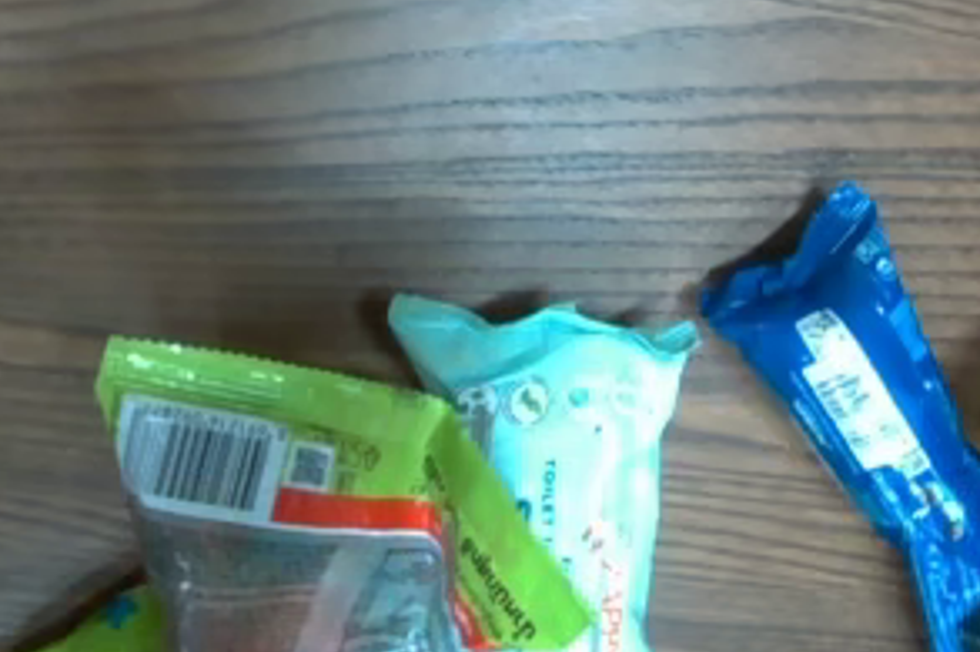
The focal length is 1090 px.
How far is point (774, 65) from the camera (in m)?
0.33
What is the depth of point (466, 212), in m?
0.32
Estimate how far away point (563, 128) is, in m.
0.32
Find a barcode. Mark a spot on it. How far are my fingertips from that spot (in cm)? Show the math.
Where the fingertips would meet: at (489, 601), depth ≈ 9.5 cm
Barcode: at (202, 459), depth ≈ 24.5 cm
Forward = object depth − fingertip depth = 24.5 − 9.5 = 15.0 cm
Right of the fingertips ≈ -6.6 cm
Down from the fingertips ≈ 2.1 cm
Distance = √(forward² + right² + down²) = √(15.0² + (-6.6)² + 2.1²) = 16.5 cm
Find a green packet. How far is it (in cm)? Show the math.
Location: (356, 580)
Edges: (148, 576), (563, 576)
Size in the image = 563 − 148 = 415 px
Actual size ≈ 9.5 cm
Depth = focal length × actual size ÷ size in the image = 1090 × 9.5 ÷ 415 = 25.0 cm
